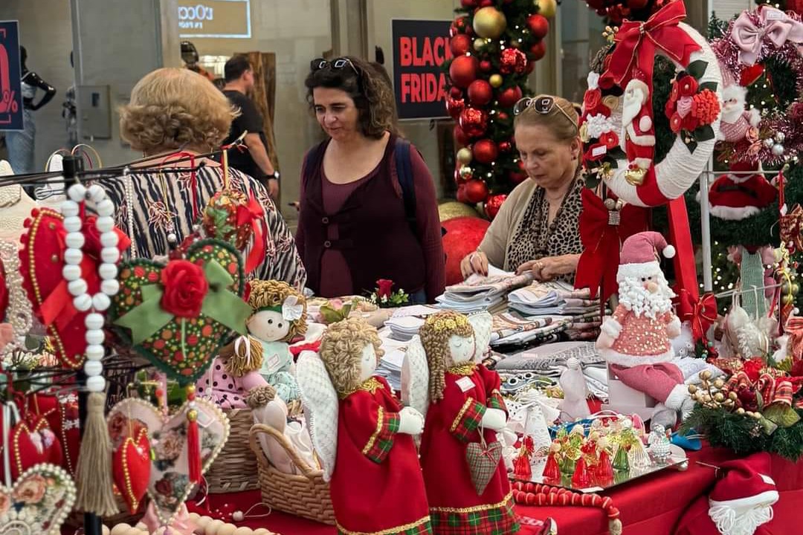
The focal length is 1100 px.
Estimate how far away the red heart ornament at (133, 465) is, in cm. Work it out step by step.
Endpoints: (135, 430), (135, 514)
Real size ≈ 11.4 cm
Size in pixels = 514 - 430 = 84 px
Distance from the camera = focal length × real size / size in pixels = 1100 × 11.4 / 84 = 149.3 cm
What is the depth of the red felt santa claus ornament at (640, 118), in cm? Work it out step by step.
Endpoints: (634, 78), (641, 168)
Real size ≈ 23.4 cm
Size in pixels = √((641 - 634)² + (168 - 78)²) = 90 px
Distance from the camera = focal length × real size / size in pixels = 1100 × 23.4 / 90 = 286.0 cm
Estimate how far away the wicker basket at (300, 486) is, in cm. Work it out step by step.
Endpoints: (253, 425), (334, 526)
Real size ≈ 24.0 cm
Size in pixels = √((334 - 253)² + (526 - 425)²) = 129 px
Distance from the camera = focal length × real size / size in pixels = 1100 × 24.0 / 129 = 204.7 cm
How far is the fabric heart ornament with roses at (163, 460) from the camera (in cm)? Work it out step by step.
Endpoints: (170, 414), (169, 521)
Real size ≈ 15.6 cm
Size in pixels = √((170 - 169)² + (521 - 414)²) = 107 px
Distance from the camera = focal length × real size / size in pixels = 1100 × 15.6 / 107 = 160.4 cm
